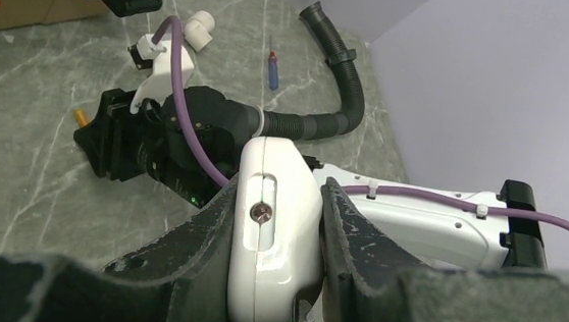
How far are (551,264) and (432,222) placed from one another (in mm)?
573

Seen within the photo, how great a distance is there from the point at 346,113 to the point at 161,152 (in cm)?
50.5

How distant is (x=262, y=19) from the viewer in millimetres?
874

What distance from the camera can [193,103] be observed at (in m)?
0.38

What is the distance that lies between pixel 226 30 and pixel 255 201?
735 mm

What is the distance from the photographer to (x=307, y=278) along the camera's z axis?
0.10 m

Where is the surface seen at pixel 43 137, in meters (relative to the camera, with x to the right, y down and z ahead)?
(-0.272, -0.028, 0.509)

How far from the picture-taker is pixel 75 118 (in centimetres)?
54.2

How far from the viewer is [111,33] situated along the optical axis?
0.62 m

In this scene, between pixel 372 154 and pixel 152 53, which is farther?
pixel 372 154

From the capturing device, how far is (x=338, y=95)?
0.94m

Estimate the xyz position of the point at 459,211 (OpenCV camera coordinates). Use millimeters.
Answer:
(153, 44, 381)

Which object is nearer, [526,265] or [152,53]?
[526,265]

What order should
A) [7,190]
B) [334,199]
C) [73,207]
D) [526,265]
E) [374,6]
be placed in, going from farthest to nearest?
[374,6]
[73,207]
[7,190]
[526,265]
[334,199]

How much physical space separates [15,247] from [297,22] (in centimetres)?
69.9

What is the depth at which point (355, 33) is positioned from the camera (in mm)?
1107

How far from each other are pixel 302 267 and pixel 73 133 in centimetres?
49.2

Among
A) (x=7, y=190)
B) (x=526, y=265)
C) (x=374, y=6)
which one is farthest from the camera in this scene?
(x=374, y=6)

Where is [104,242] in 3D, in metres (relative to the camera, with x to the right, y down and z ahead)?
(-0.201, 0.090, 0.509)

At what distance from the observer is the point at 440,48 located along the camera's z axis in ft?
3.29

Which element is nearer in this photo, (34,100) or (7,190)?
(7,190)

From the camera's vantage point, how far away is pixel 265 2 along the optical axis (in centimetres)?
90.5

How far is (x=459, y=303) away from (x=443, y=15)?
108.8 centimetres
